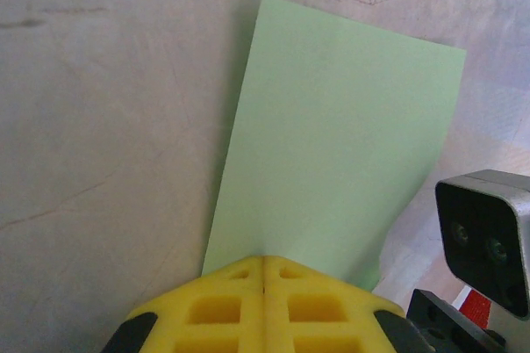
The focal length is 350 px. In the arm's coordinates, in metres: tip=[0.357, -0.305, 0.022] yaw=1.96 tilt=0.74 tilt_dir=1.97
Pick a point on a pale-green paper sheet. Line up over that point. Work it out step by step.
Pale-green paper sheet: pixel (347, 101)
Where the gripper would land: (258, 270)
Error right in the picture ~ 0.027 m
Error up in the picture ~ 0.043 m
Picture right, in the arm's axes = (cos(yaw), sin(yaw)) = (cos(1.96), sin(1.96)) = (-0.379, 0.925)
Picture up, in the arm's axes = (-sin(yaw), cos(yaw)) = (-0.925, -0.379)
Move = error right * picture right + error up * picture up = 0.027 * (-0.379, 0.925) + 0.043 * (-0.925, -0.379) = (-0.050, 0.009) m
Goal = tip + move = (0.357, -0.305) + (-0.050, 0.009) = (0.307, -0.296) m
Distance to move = sqrt((-0.050)**2 + 0.009**2) = 0.051 m
Lined up before the move (within 0.02 m)? 0.051 >= 0.02, so no
